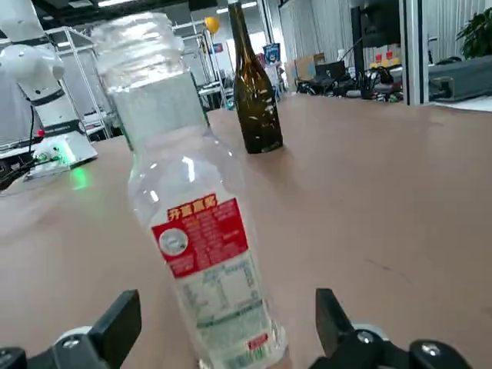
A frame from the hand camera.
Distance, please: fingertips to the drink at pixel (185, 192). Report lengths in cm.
about 6.3 centimetres

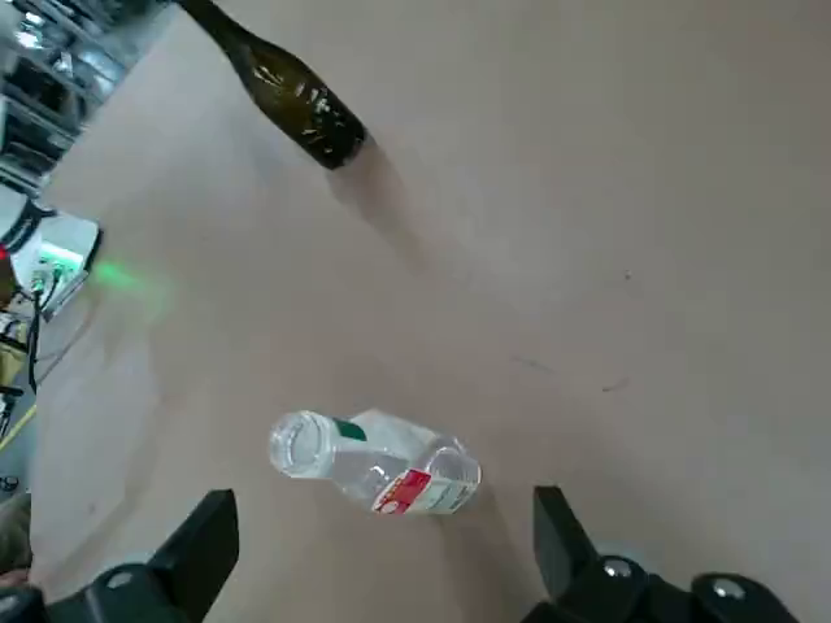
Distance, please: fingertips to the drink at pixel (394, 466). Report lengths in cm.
about 17.3 centimetres

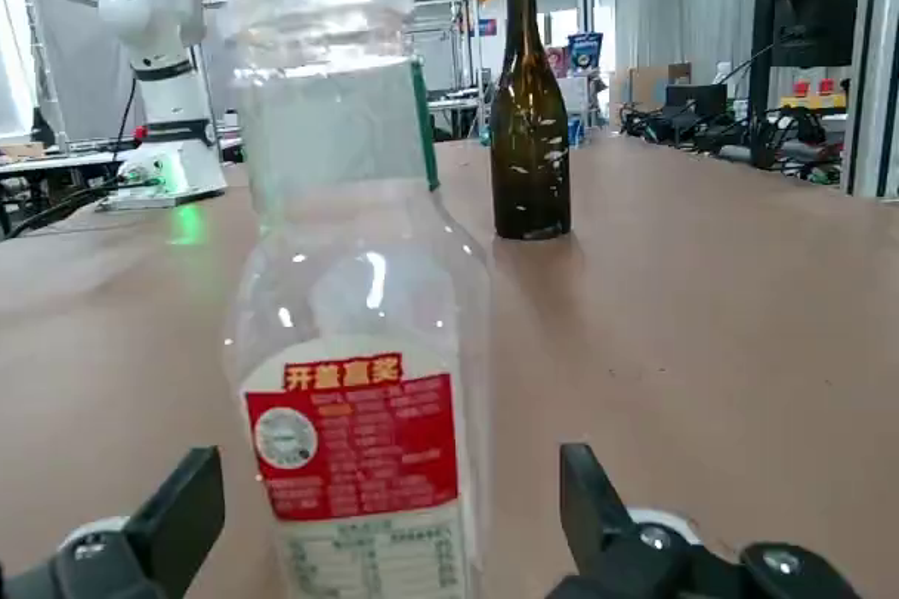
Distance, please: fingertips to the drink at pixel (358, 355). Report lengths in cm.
about 5.9 centimetres

